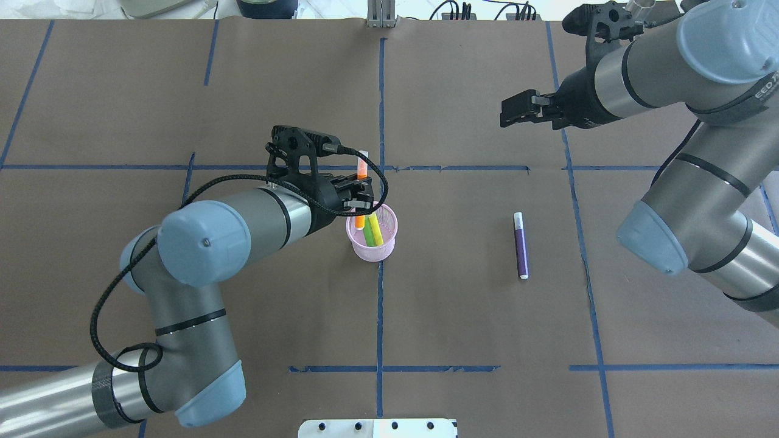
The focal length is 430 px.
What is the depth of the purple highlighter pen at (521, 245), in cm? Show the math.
Edge pixels: (518, 211), (524, 279)
Actual span ≈ 13.6 cm
Span in the image = √((524 - 518)² + (279 - 211)²) = 68 px
Depth = focal length × actual span / span in the image = 430 × 13.6 / 68 = 86.0 cm
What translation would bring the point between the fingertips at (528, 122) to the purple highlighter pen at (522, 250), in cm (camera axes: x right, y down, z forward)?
4.5, 21.0, 17.5
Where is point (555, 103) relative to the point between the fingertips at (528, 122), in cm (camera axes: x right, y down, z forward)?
-0.4, 0.3, -11.7
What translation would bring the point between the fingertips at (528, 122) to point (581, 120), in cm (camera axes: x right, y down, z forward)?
2.0, 2.8, -13.6
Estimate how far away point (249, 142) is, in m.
0.922
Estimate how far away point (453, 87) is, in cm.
97.5
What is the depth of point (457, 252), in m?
0.832
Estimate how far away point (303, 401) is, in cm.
73.7
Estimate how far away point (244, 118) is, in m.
0.937
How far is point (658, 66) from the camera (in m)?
0.397
